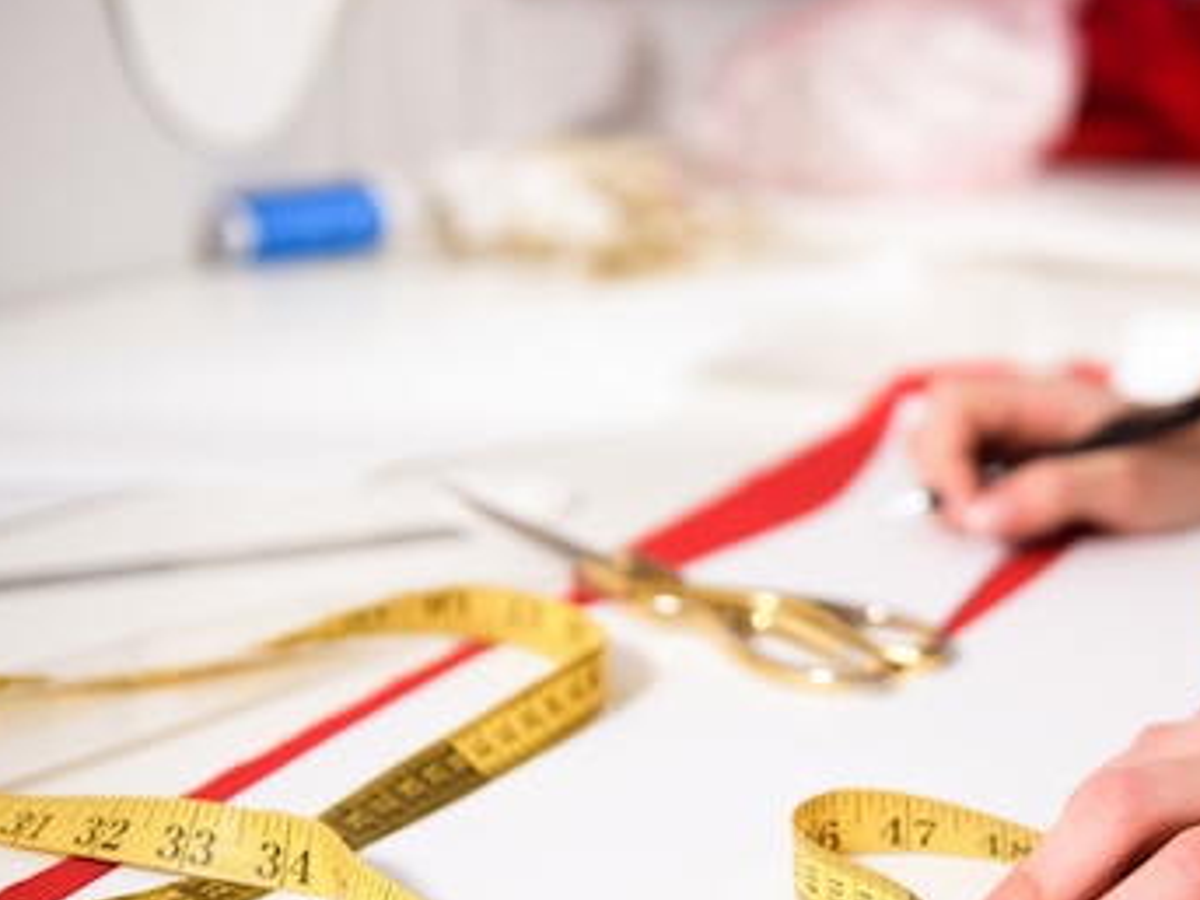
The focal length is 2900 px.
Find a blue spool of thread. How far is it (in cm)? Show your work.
Pixel: (302, 222)
Edges: (218, 229), (390, 215)
Span in the image = √((390 − 218)² + (229 − 215)²) = 173 px
Actual span ≈ 7.5 cm
Distance = focal length × actual span / span in the image = 2900 × 7.5 / 173 = 125.7 cm
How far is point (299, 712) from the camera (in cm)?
84.6
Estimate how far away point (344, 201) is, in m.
1.273
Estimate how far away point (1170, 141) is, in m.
1.578
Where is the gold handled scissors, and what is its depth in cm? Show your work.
Pixel: (753, 618)
Edges: (463, 499), (939, 663)
Span in the image = √((939 − 463)² + (663 − 499)²) = 503 px
Actual span ≈ 15.5 cm
Distance = focal length × actual span / span in the image = 2900 × 15.5 / 503 = 89.4 cm
